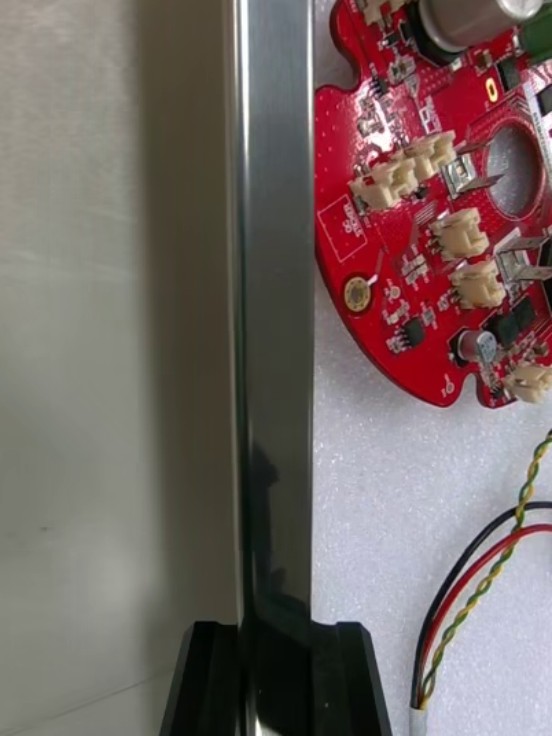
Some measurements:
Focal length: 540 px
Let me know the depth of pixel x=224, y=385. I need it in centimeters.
Roughly 11.6 centimeters from the viewpoint.
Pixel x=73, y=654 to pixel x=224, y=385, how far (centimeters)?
About 6.5 centimeters apart.
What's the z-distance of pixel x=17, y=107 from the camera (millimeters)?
I'd say 90 millimeters.
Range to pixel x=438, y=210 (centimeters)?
Pixel x=438, y=210 sits about 12.3 centimeters away.
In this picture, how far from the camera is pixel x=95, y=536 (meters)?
0.110 meters.
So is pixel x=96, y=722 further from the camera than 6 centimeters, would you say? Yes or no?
Yes.
